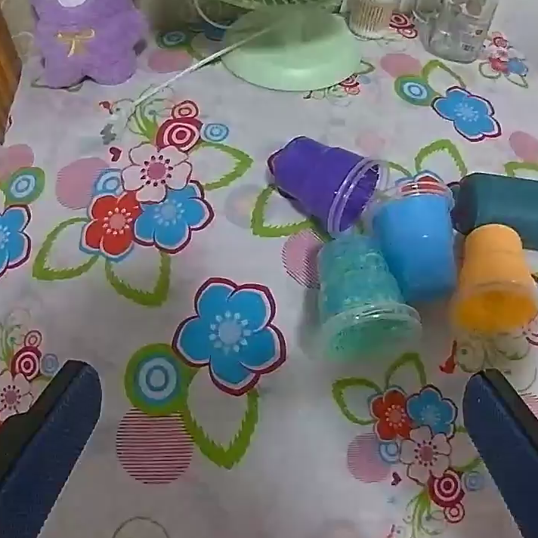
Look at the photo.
Is the purple cup at column 331, row 183 thinner than 5 inches in width? True or false?
Answer:
true
which way does the purple cup at column 331, row 183 need to move to get to the orange cup at column 490, row 258? left or right?
Answer:
right
Relative to the orange cup at column 490, row 258, how far left/right, up/down and forward/back is the blue cup at column 410, row 221, using the camera's directions? Use inches. Use signs: + is right and down and forward.
Answer:
[-2.5, -1.1, 0.5]
